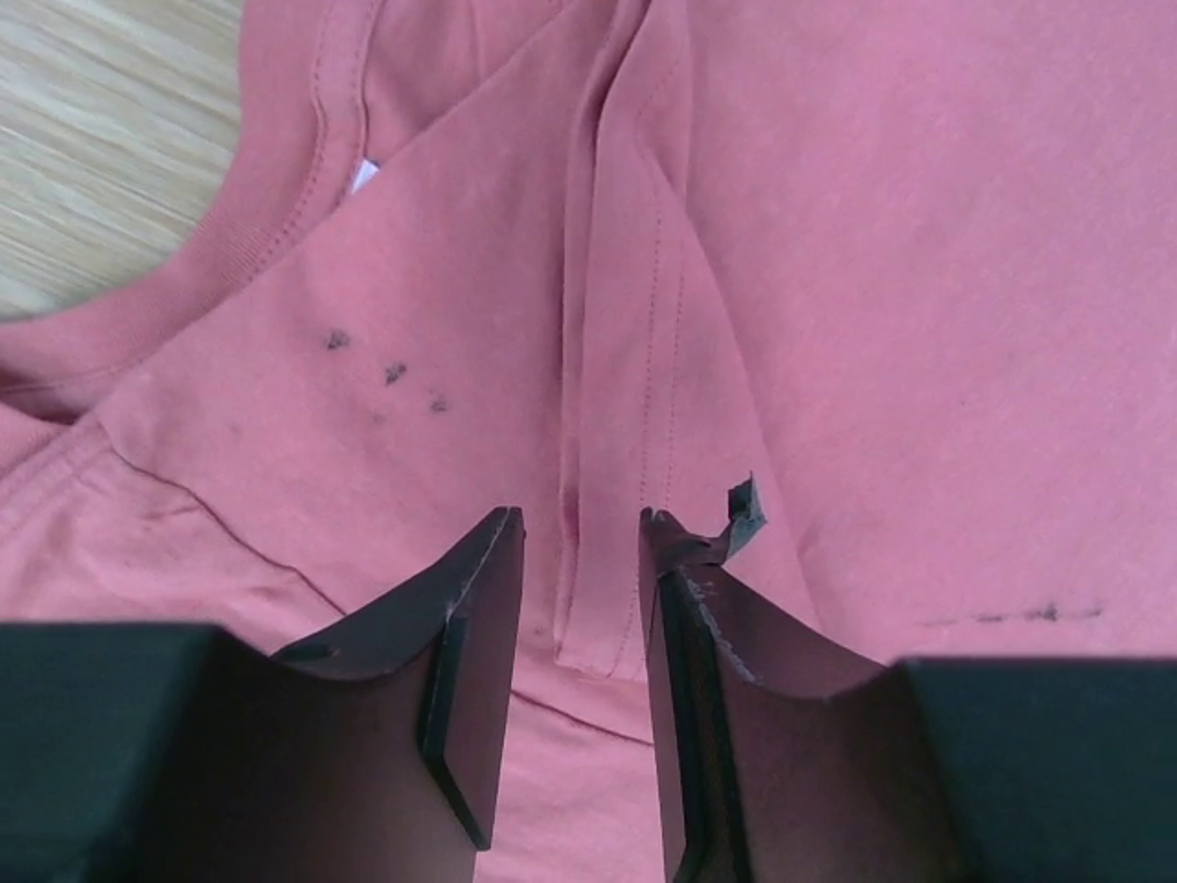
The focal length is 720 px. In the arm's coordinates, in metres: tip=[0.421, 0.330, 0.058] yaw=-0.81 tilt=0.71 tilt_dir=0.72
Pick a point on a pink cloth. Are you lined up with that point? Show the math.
Pink cloth: pixel (668, 249)
Where the gripper would land if lowered vertically: (575, 497)
Gap right in the picture: about 0.021 m
Gap up in the picture: about 0.059 m
Picture right, in the arm's axes = (cos(yaw), sin(yaw)) = (cos(-0.81), sin(-0.81)) = (0.689, -0.724)
Picture up, in the arm's axes = (-sin(yaw), cos(yaw)) = (0.724, 0.689)
Move = gap right * picture right + gap up * picture up = 0.021 * (0.689, -0.724) + 0.059 * (0.724, 0.689) = (0.057, 0.025) m
New position = tip + move = (0.421, 0.330) + (0.057, 0.025) = (0.478, 0.355) m
Length of the move = sqrt(0.057^2 + 0.025^2) = 0.062 m
Lined up (within 0.02 m)? 0.062 >= 0.02, so no
